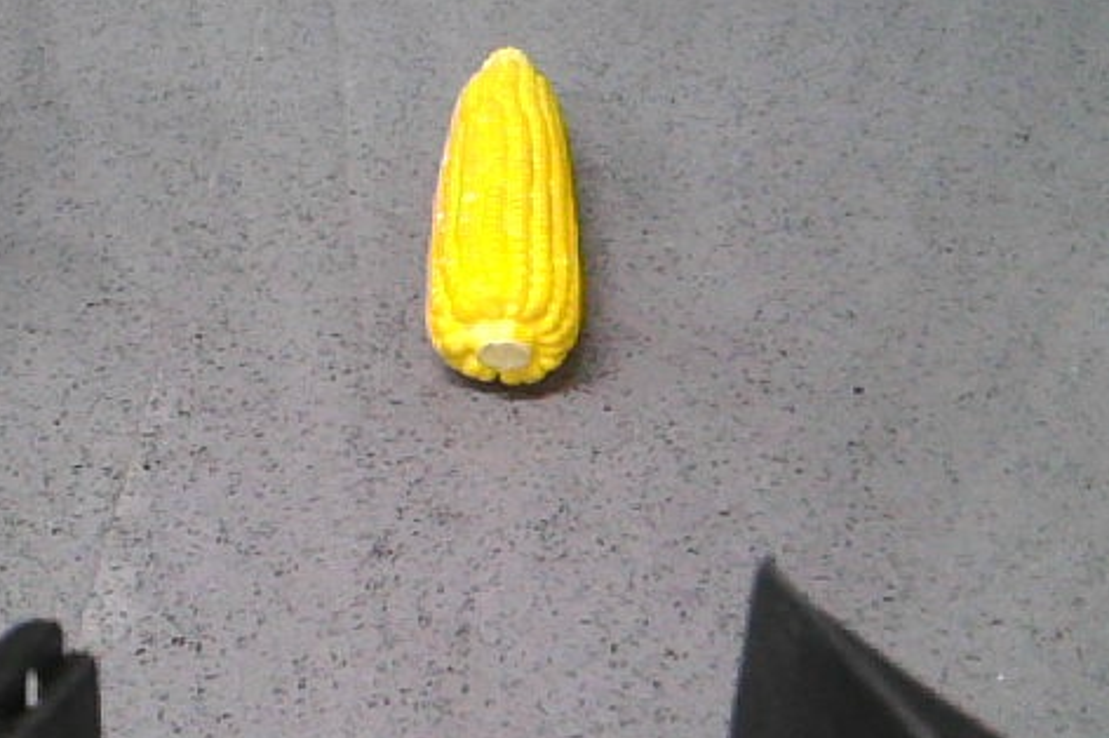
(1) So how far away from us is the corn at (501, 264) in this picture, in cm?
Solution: 36.9 cm
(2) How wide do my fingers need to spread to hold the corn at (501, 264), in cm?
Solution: 4.8 cm
